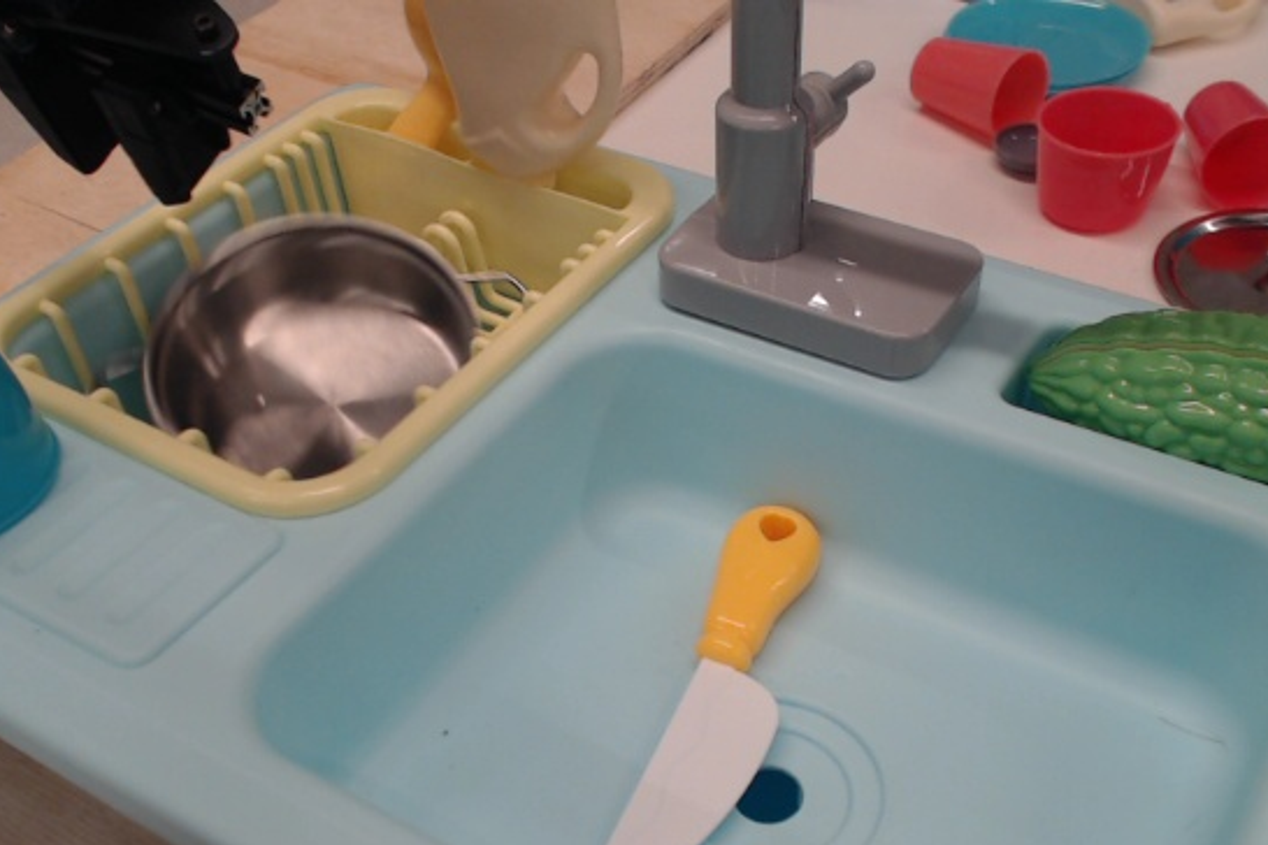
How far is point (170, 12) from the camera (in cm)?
32.7
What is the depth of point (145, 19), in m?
0.327
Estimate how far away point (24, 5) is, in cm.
32.9
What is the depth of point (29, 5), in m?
0.328
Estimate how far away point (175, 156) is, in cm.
36.0
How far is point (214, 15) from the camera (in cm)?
32.6
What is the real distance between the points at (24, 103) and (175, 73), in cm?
5.3
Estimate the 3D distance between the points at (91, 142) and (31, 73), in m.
0.031
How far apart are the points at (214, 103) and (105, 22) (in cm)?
2.9
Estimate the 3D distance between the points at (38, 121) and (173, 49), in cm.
7.4
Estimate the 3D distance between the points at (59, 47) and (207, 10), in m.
0.052
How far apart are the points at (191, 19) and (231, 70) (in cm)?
1.4
